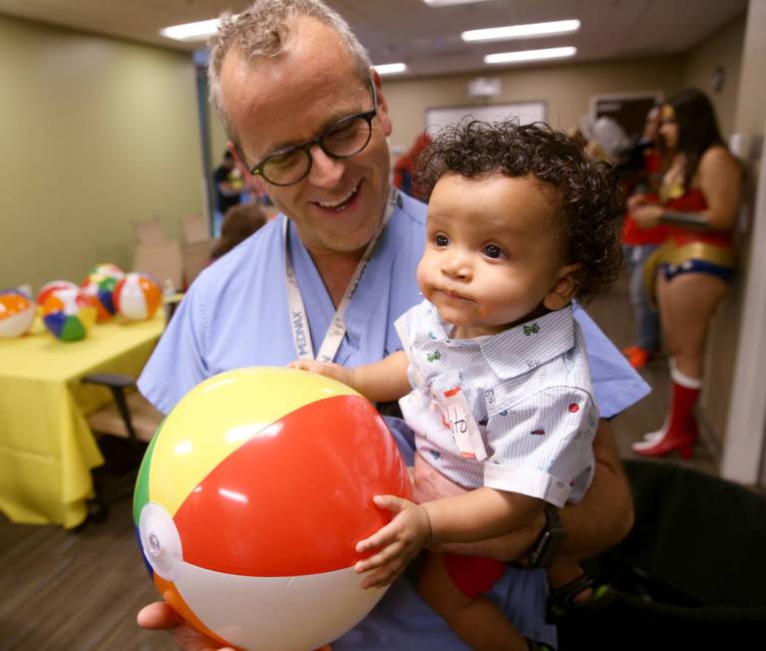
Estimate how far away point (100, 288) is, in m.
3.184
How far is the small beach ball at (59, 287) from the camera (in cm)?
306.2
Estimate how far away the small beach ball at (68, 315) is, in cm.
286.1
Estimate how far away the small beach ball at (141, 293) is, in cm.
314.1
